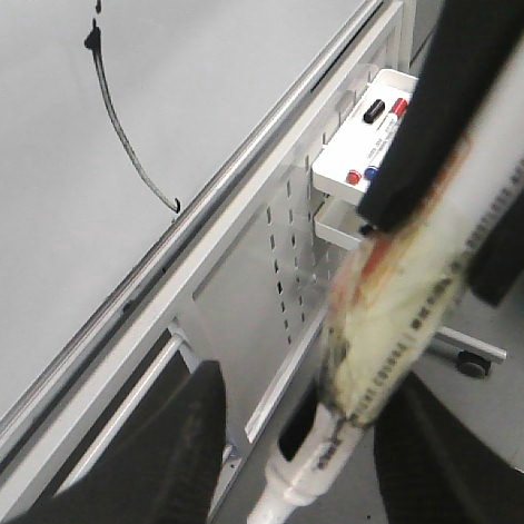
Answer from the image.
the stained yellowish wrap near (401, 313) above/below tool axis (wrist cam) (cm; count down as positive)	-3
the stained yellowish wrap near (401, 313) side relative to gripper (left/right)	right
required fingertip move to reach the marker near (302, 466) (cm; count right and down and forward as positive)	[0, 1, -1]
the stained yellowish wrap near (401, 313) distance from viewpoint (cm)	9
